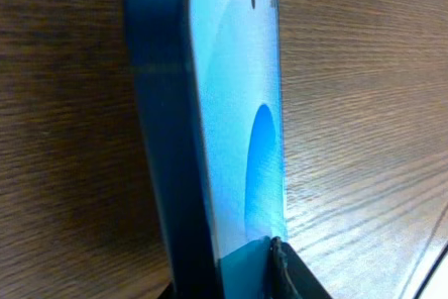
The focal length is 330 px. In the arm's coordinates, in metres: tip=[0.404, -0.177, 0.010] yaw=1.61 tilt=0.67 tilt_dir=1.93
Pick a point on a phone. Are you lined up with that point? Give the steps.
Phone: at (201, 7)
Going straight down, the gripper lands at: (244, 259)
Gap right in the image ≈ -0.019 m
Gap up in the image ≈ 0.066 m
Image right, in the arm's axes = (cos(yaw), sin(yaw)) = (cos(1.61), sin(1.61)) = (-0.039, 0.999)
Image up, in the arm's axes = (-sin(yaw), cos(yaw)) = (-0.999, -0.039)
Move = gap right × image right + gap up × image up = -0.019 × (-0.039, 0.999) + 0.066 × (-0.999, -0.039) = (-0.065, -0.022) m
Target = tip + move = (0.404, -0.177) + (-0.065, -0.022) = (0.339, -0.199) m
Distance to move = √((-0.065)² + (-0.022)²) = 0.069 m
Lined up (within 0.02 m)? 0.069 ≥ 0.02, so no
